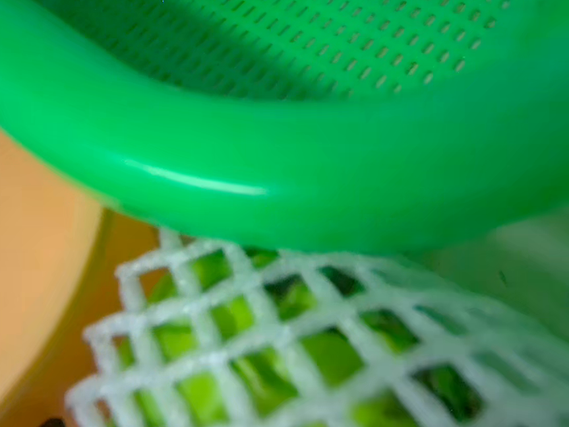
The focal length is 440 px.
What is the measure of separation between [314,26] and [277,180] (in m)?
0.15

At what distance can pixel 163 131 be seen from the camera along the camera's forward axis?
5.1 centimetres

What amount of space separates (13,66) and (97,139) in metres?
0.02

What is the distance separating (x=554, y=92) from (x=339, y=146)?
24 millimetres

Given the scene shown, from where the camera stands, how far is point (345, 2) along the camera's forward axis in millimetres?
181

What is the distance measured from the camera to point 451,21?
6.70 inches

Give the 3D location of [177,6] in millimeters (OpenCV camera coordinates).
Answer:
(-48, -86, 194)

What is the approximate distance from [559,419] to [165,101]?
60 millimetres

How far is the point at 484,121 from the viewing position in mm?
47

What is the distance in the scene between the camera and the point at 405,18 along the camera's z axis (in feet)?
0.57

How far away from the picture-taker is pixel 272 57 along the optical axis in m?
0.17

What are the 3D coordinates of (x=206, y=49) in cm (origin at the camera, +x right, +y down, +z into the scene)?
(-3.3, -6.4, 18.2)

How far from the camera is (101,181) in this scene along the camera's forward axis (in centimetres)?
5.4

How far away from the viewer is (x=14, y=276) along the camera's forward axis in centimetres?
14.7

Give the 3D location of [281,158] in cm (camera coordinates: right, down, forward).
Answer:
(0.0, -0.6, 4.8)

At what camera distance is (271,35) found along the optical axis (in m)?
0.18
